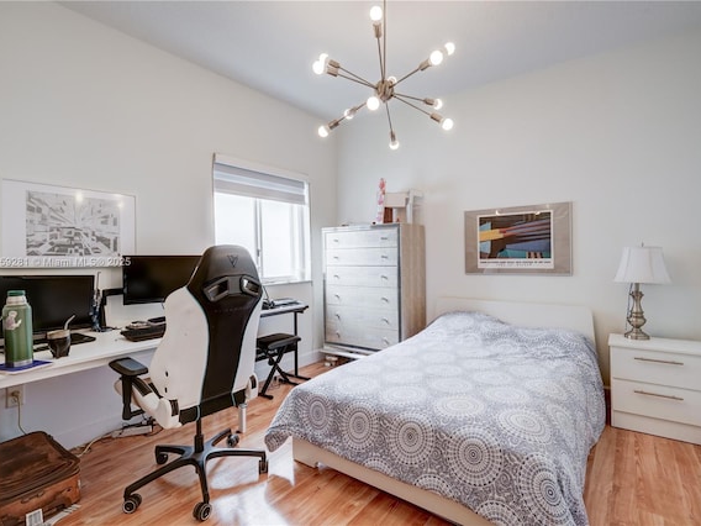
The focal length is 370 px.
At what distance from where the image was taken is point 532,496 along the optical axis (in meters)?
1.36

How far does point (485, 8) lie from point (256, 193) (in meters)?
2.46

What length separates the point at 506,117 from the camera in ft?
10.9

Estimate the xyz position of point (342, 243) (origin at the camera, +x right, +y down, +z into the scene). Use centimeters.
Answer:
(-8, -20, 391)

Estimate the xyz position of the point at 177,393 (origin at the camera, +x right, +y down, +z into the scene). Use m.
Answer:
(-0.82, 0.62, 1.79)

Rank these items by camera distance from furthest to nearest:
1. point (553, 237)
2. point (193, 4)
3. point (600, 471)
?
1. point (553, 237)
2. point (193, 4)
3. point (600, 471)

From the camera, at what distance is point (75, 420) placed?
251 centimetres

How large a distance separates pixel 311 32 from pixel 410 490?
2.95 metres

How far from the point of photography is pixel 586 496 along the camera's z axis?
1810mm

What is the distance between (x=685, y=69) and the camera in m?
2.55

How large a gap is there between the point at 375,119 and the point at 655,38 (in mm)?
2534

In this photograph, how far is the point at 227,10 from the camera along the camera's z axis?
96.0 inches

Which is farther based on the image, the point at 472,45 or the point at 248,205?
the point at 248,205

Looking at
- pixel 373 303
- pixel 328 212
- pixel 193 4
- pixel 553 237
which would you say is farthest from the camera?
pixel 328 212

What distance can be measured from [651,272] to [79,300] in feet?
12.4

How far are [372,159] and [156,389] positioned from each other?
3.24 meters

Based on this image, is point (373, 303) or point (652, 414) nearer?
point (652, 414)

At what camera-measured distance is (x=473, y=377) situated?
2.16 metres

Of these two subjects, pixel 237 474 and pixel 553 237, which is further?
pixel 553 237

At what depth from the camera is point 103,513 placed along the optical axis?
1853mm

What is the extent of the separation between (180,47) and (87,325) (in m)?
2.16

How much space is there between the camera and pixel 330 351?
404 centimetres

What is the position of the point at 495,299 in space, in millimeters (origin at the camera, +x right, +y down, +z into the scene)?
(1387, 348, 3416)
